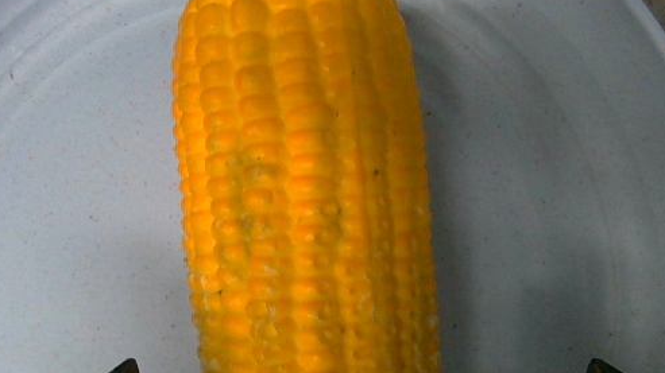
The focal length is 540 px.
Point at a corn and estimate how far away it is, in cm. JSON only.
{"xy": [300, 135], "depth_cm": 9.1}
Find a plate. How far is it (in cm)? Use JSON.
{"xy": [30, 267], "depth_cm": 14.1}
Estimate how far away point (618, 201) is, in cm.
12.0
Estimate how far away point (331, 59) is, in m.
0.093
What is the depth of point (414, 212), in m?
0.099
